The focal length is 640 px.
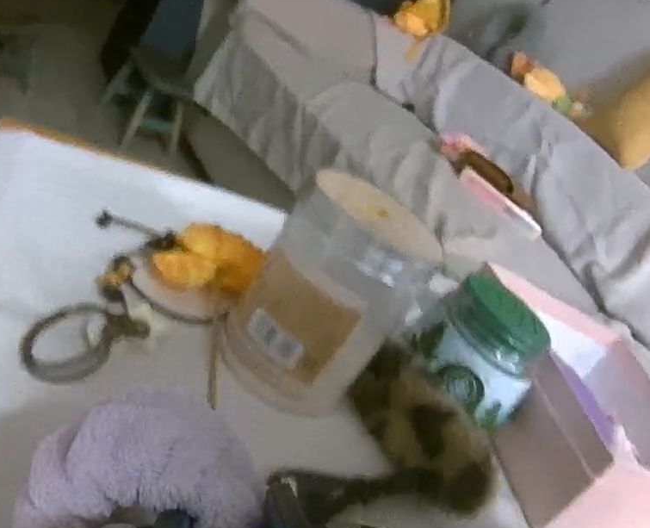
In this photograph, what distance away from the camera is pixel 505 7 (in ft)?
6.738

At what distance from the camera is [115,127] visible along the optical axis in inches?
71.76

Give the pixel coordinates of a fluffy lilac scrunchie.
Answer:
(138,464)

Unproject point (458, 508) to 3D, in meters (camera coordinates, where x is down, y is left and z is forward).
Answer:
(0.116, -0.068, 0.292)

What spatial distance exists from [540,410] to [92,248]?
0.282 metres

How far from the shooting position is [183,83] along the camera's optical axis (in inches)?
72.14

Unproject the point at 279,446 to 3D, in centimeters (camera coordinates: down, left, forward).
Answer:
(8.4, 2.0, 28.9)

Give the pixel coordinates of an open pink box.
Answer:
(611, 430)

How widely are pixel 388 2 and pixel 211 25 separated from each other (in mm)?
639

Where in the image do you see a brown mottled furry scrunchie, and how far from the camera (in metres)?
[426,447], 0.308 metres

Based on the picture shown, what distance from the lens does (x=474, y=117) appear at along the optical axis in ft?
6.041

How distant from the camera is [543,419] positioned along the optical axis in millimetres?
374

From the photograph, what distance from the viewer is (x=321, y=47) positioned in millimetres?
1924

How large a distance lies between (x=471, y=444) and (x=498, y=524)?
0.072m

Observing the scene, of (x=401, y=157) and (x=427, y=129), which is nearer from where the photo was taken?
(x=401, y=157)

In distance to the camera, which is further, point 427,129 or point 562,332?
point 427,129

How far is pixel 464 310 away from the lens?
0.356 meters

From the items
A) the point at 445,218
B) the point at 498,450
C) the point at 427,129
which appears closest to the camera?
the point at 498,450

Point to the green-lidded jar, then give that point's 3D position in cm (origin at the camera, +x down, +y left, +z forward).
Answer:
(486, 348), at (4.5, -9.0, 34.7)

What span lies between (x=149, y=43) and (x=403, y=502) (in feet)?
6.525

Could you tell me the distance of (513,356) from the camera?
34.8 centimetres
